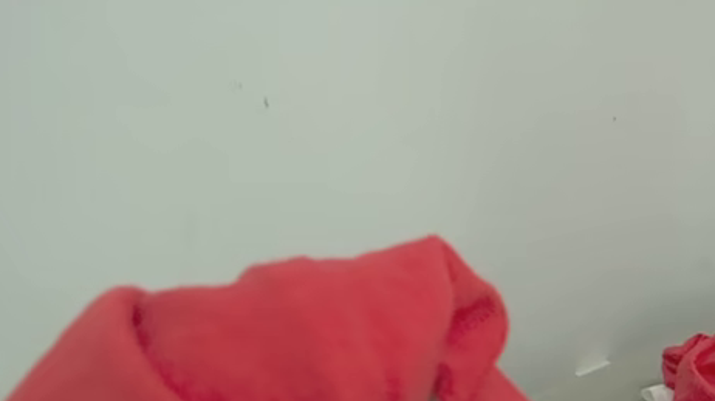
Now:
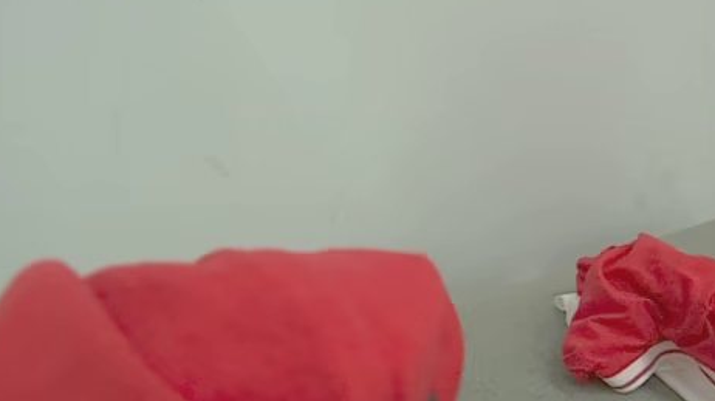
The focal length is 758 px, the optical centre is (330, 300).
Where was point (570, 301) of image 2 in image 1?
[660, 394]
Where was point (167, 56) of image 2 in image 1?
[235, 167]
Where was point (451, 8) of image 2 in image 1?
[507, 98]
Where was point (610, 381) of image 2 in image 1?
out of view
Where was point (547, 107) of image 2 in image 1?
[605, 187]
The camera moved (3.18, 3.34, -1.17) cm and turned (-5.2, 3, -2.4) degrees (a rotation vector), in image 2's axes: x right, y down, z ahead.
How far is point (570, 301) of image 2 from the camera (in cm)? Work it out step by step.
Same point in image 1: (660, 394)
Lens distortion: small
Corrected for the turn = (660, 394) rotated by (5.2, -3, 2.4) degrees = (609, 336)
Disparity in x = 609 − 570 = 39 px
Pixels from centre = 609 − 330 = 279 px
Depth = (focal length × move right − pixels from centre × move ahead) / disparity = (758 × 3.18 − 279 × (-1.17)) / 39 = (2410.44 − (-326.43)) / 39 = 2736.87 / 39 = 70.2 cm
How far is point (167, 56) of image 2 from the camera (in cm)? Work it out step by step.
Same point in image 1: (235, 167)
Lens distortion: small
Corrected for the turn = (235, 167) rotated by (5.2, -3, 2.4) degrees = (199, 89)
Disparity in y = 89 − 56 = 33 px
Pixels from centre = 89 − 300 = -211 px
Depth = (focal length × move down − pixels from centre × move ahead) / disparity = (758 × 3.34 − (-211) × (-1.17)) / 33 = (2531.72 − 246.87) / 33 = 2284.85 / 33 = 69.2 cm
